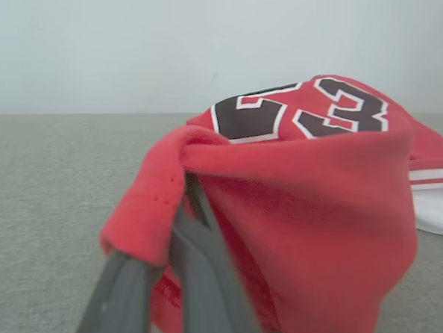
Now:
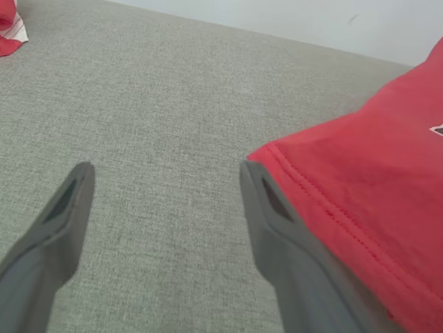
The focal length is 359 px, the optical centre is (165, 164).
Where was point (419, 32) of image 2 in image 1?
[270, 77]
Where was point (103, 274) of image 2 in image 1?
out of view
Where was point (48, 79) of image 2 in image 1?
out of view
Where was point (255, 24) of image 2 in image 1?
[123, 99]
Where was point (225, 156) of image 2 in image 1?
[82, 300]
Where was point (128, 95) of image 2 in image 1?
out of view
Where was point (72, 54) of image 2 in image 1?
out of view
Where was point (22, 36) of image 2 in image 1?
out of view
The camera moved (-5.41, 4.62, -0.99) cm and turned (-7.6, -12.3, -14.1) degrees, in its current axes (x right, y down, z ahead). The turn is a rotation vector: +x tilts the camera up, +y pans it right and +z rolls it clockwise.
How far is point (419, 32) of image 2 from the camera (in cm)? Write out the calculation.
In image 1: (270, 77)
Lens distortion: too large to triangulate
Estimated depth ~ 56.8 cm
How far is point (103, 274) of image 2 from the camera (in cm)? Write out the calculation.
In image 1: out of view, so can't triangulate
Estimated depth ~ 16.5 cm
